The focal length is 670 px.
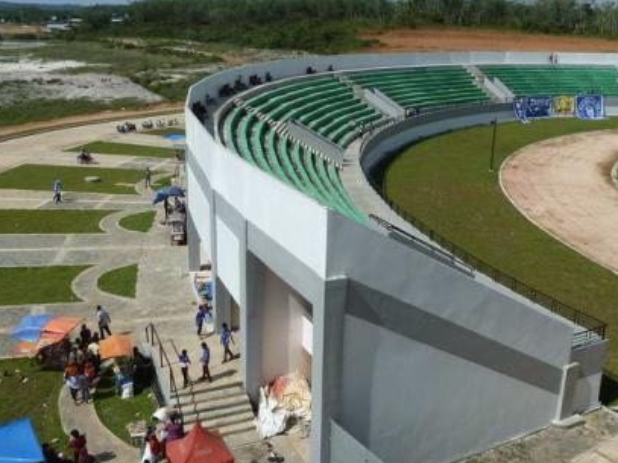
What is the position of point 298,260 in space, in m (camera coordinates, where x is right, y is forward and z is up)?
(-0.22, 14.02, -0.60)

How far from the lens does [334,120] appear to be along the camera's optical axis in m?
44.0

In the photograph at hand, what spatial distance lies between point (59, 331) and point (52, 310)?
163 inches

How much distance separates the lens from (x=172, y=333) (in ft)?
71.8

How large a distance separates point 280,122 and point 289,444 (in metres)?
21.8

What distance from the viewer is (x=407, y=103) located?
2101 inches

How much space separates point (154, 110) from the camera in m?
71.9

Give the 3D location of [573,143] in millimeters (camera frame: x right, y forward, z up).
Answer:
(20159, 50293, 6726)

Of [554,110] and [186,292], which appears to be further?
[554,110]

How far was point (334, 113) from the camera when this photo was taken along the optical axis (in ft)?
149

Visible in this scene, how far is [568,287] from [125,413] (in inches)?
633

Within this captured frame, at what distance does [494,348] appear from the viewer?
1548cm

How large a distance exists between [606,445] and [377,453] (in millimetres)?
5891

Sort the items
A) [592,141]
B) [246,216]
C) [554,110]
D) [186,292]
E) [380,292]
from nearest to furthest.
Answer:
[380,292], [246,216], [186,292], [592,141], [554,110]

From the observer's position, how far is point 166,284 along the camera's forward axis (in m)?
26.3

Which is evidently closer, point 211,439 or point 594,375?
point 211,439

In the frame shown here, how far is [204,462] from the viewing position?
45.7 feet

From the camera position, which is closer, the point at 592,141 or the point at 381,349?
the point at 381,349

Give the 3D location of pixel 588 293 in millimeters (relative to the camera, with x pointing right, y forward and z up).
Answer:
(10125, 24063, -2251)

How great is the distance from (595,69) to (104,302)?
61.6m

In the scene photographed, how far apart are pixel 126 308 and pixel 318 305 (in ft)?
42.0

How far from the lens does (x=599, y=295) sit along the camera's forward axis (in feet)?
78.8

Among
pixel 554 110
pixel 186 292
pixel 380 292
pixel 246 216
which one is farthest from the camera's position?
pixel 554 110
